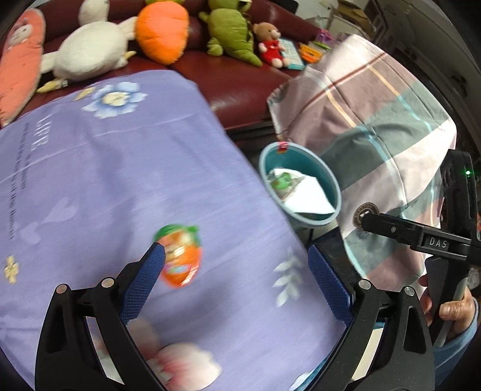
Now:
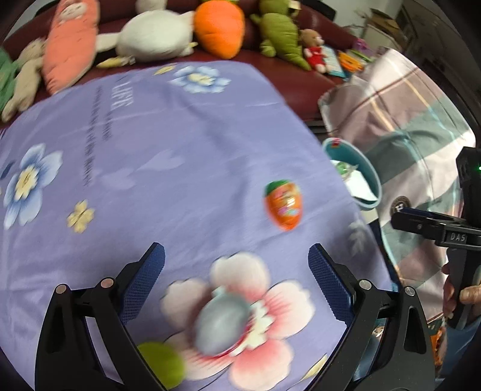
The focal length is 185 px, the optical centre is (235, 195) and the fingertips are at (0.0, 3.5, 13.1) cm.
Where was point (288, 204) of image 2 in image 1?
[173, 259]
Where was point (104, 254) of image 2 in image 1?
[30, 303]
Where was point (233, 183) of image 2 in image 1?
[117, 234]
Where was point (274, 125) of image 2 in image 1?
[183, 145]
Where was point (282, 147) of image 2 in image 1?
[186, 175]
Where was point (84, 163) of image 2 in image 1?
[9, 216]
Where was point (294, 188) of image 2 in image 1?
[180, 238]
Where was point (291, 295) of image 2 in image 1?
[186, 357]
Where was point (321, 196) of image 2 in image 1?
[232, 237]
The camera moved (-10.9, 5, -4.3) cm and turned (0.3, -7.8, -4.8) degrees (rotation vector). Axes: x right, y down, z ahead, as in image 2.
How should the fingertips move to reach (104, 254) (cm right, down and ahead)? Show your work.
Same point in image 1: (30, 303)
Lens distortion: too large to triangulate
Depth by eye ≈ 15.5 cm
Right of the camera ≈ -14.0 cm
Down from the camera ≈ 6.3 cm
From the fingertips = (right, down, depth) − fingertips = (-14.0, 6.3, 15.5) − (0.0, 3.5, 13.1) = (-14.0, 2.8, 2.4) cm
Between the fingers? no
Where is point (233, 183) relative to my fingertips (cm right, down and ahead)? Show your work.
Same point in image 1: (117, 234)
Lens distortion: too large to triangulate
Depth by eye ≈ 23.6 cm
Right of the camera = (x − centre x) × depth / focal length = (233 − 235) × 23.6 / 185 = -0.3 cm
Down from the camera = (y − centre y) × depth / focal length = (183 − 195) × 23.6 / 185 = -1.5 cm
From the fingertips = (right, down, depth) − fingertips = (-0.3, -1.5, 23.6) − (0.0, 3.5, 13.1) = (-0.3, -5.0, 10.5) cm
Between the fingers? no
